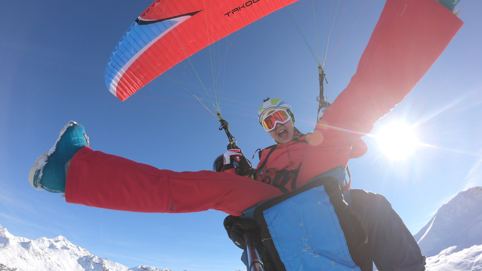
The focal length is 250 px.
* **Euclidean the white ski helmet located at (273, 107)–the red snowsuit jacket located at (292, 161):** 56.7 cm
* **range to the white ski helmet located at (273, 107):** 172.0 cm
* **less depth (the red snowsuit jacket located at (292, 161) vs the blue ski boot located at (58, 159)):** The blue ski boot
